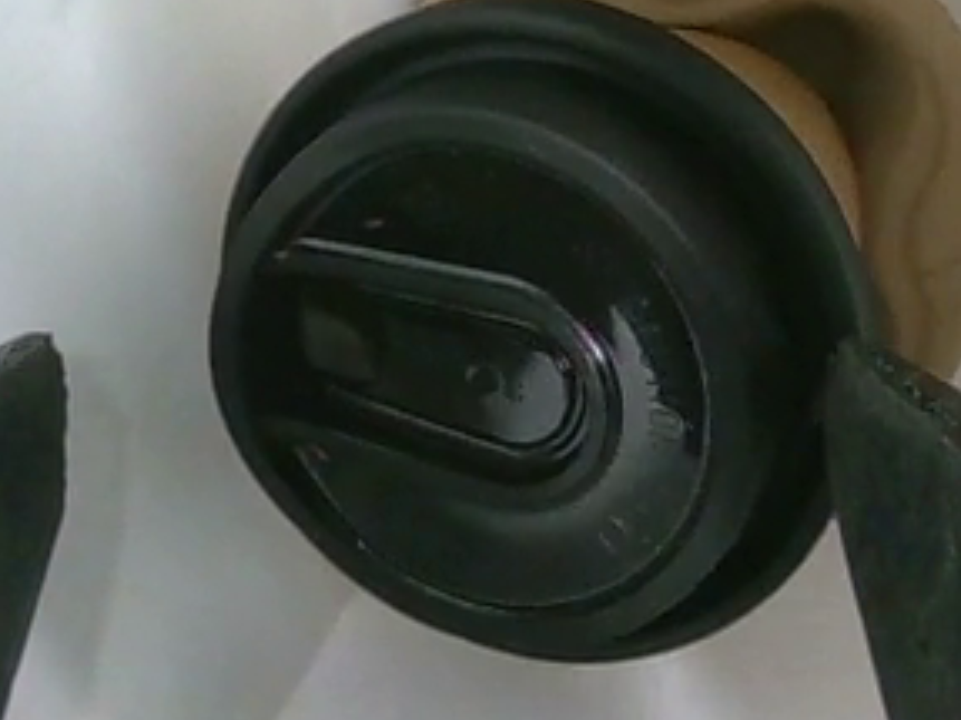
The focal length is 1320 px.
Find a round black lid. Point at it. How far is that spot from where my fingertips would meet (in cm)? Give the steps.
Where the fingertips would meet: pixel (443, 367), depth ≈ 14.9 cm
Round black lid: pixel (544, 279), depth ≈ 14.0 cm
Ahead = object depth - fingertip depth = 14.0 - 14.9 = -0.9 cm
Right of the fingertips ≈ 1.1 cm
Down from the fingertips ≈ -1.0 cm
Straight-line distance = √(ahead² + right² + down²) = √((-0.9)² + 1.1² + (-1.0)²) = 1.7 cm
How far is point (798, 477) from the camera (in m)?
0.145
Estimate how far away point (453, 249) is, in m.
0.143
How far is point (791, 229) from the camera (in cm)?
14.3
